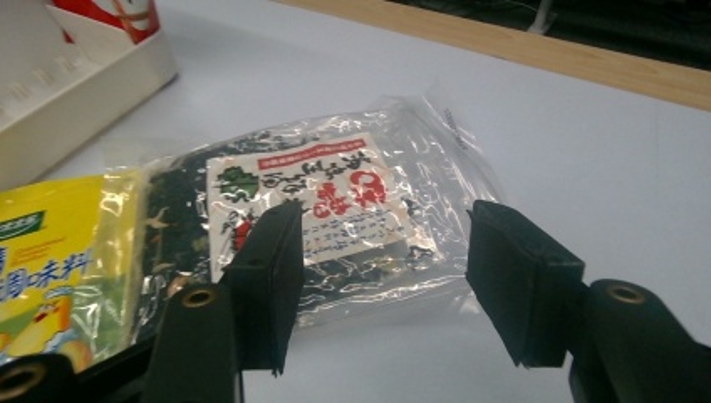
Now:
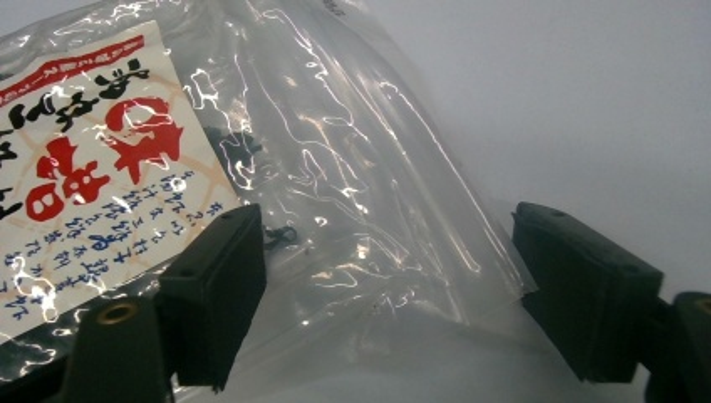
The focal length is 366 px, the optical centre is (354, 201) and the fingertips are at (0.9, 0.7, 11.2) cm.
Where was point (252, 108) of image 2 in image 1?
[420, 187]
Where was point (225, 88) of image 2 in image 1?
[408, 175]
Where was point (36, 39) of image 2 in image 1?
[307, 129]
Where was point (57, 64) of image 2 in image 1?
[322, 147]
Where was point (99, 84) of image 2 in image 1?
[344, 161]
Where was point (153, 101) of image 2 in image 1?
[373, 174]
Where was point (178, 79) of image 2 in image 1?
[386, 166]
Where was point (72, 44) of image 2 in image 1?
[327, 137]
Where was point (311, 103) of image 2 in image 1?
[450, 190]
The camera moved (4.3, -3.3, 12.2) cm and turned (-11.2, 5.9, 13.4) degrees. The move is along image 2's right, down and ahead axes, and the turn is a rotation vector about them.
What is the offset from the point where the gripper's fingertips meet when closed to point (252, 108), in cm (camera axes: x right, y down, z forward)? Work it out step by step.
In image 1: (420, 187)
Lens distortion: small
Without the rotation = (420, 187) rotated by (11.2, -5.9, -13.4) degrees = (370, 104)
Parallax in x = 370 - 252 = 118 px
Pixels from centre = 370 - 354 = 16 px
Depth = (focal length * move right - pixels from centre * move ahead) / parallax = (366 * 4.3 - 16 * 12.2) / 118 = (1573.8 - 195.2) / 118 = 1378.6 / 118 = 11.7 cm
Right of the camera = (x - centre x) * depth / focal length = (252 - 354) * 11.7 / 366 = -3.3 cm
Down from the camera = (y - centre y) * depth / focal length = (108 - 201) * 11.7 / 366 = -3.0 cm
Offset = (right, down, depth) - fingertips = (-3.3, -3.0, 11.7) - (0.9, 0.7, 11.2) = (-4.2, -3.7, 0.5) cm
Between the fingers? no
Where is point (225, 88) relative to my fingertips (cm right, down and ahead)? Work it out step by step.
In image 1: (408, 175)
Lens distortion: small
Without the rotation = (408, 175) rotated by (11.2, -5.9, -13.4) degrees = (355, 94)
Parallax in x = 355 - 225 = 130 px
Pixels from centre = 355 - 354 = 1 px
Depth = (focal length * move right - pixels from centre * move ahead) / parallax = (366 * 4.3 - 1 * 12.2) / 130 = (1573.8 - 12.2) / 130 = 1561.6 / 130 = 12.0 cm
Right of the camera = (x - centre x) * depth / focal length = (225 - 354) * 12.0 / 366 = -4.2 cm
Down from the camera = (y - centre y) * depth / focal length = (88 - 201) * 12.0 / 366 = -3.7 cm
Offset = (right, down, depth) - fingertips = (-4.2, -3.7, 12.0) - (0.9, 0.7, 11.2) = (-5.1, -4.4, 0.8) cm
Between the fingers? no
